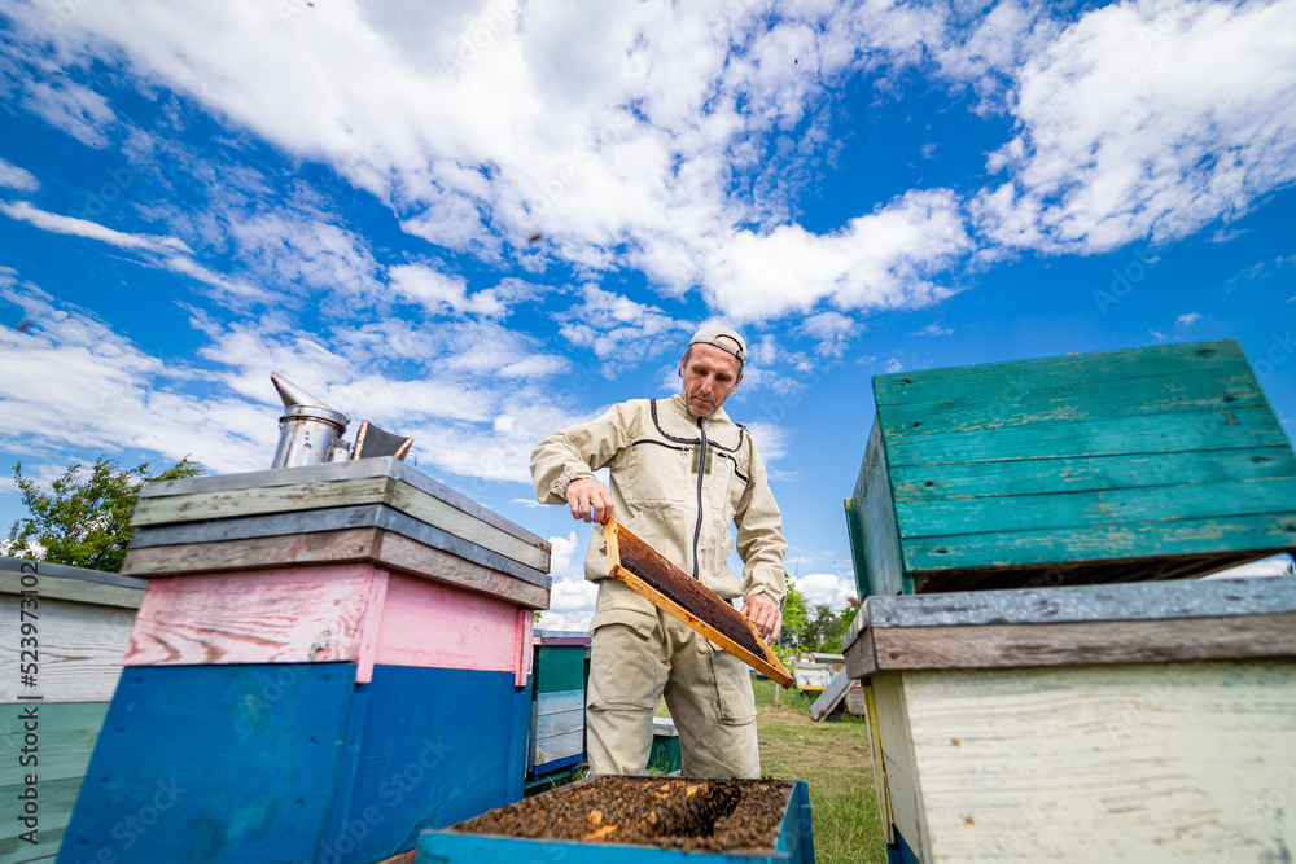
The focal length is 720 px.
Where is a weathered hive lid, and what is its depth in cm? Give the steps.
Position in the image: (332, 526)
Opposite edges: (138, 514), (546, 542)
Apparent span = sqrt((546 - 138)^2 + (542 - 514)^2) = 409 px
Real span: about 70.8 cm
Depth = focal length * real span / apparent span = 720 * 70.8 / 409 = 124.6 cm
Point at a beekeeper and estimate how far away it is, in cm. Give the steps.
Position in the image: (691, 529)
Opposite edges: (687, 773), (695, 334)
Apparent span = sqrt((695 - 687)^2 + (773 - 334)^2) = 439 px
Real span: about 111.2 cm
Depth = focal length * real span / apparent span = 720 * 111.2 / 439 = 182.4 cm
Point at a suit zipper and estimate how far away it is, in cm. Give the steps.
Position in the image: (699, 492)
Opposite edges: (695, 578), (703, 419)
Apparent span = sqrt((703 - 695)^2 + (578 - 419)^2) = 159 px
Real span: about 42.6 cm
Depth = focal length * real span / apparent span = 720 * 42.6 / 159 = 192.9 cm
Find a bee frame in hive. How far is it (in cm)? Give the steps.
Position in the image: (687, 600)
Opposite edges: (603, 535), (793, 680)
Apparent span = sqrt((793 - 603)^2 + (680 - 535)^2) = 239 px
Real span: about 48.1 cm
Depth = focal length * real span / apparent span = 720 * 48.1 / 239 = 144.9 cm
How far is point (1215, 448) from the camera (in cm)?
124.6
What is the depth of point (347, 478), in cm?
121.6
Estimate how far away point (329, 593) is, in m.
1.163
